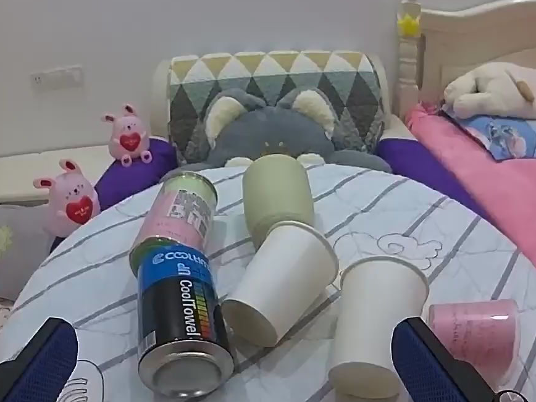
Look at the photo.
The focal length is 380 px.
- For a two-finger grasp, how wide is the blue-black CoolTowel can @ (182, 318), in mm? No need to be exact.
= 58
- I'm wondering how far the blue-black CoolTowel can @ (182, 318) is from the green cup @ (278, 197). Measure in mm. No need to be exact.
= 176
- For the green cup @ (278, 197) and the blue-black CoolTowel can @ (182, 318), whose distance to the camera is larger?
= green cup
